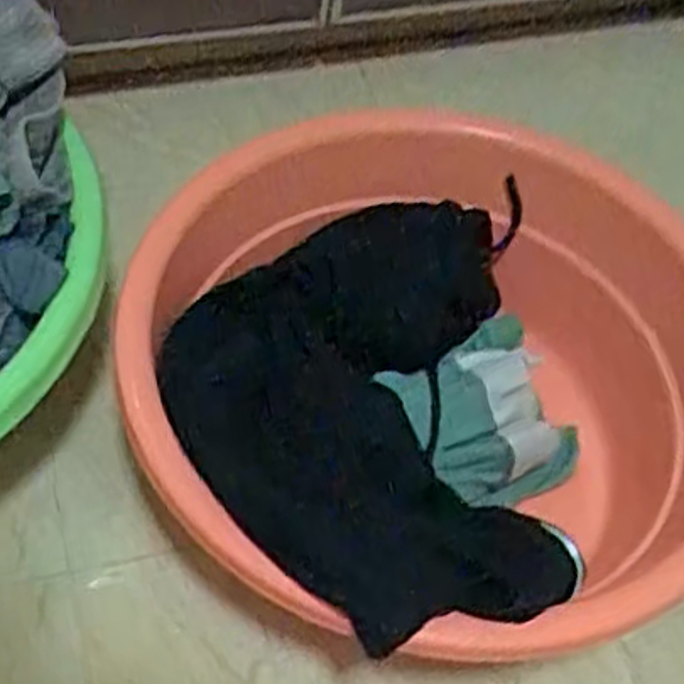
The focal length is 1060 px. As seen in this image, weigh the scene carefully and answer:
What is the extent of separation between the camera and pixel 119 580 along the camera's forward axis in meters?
0.590

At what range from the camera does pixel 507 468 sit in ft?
2.030

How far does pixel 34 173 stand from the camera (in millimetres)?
579

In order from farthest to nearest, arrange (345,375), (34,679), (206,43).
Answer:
(206,43)
(345,375)
(34,679)

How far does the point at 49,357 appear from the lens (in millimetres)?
526

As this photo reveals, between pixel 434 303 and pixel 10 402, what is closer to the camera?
pixel 10 402

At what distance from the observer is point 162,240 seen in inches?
23.33

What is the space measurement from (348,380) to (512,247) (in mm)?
147

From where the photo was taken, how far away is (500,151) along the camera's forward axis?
661mm

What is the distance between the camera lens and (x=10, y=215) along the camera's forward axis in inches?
22.18

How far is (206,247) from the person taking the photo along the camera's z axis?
0.628 metres

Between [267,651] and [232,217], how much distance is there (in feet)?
0.826

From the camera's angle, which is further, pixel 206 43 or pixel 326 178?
pixel 206 43

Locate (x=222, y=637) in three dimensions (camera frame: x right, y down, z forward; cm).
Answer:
(-6.6, 16.3, 57.8)

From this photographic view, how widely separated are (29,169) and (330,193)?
0.185m

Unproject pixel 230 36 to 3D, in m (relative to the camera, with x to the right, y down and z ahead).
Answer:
(-0.085, -0.231, 0.798)

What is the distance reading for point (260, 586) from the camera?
0.487 m

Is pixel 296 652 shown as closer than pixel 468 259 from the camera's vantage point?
Yes

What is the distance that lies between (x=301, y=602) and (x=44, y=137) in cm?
29.0

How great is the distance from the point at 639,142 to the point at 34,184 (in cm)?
53.3

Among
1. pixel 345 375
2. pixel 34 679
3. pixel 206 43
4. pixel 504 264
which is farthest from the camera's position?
pixel 206 43

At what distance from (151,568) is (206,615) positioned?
4.4 centimetres

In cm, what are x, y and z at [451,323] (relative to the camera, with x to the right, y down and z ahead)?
(6.7, -1.1, 66.4)
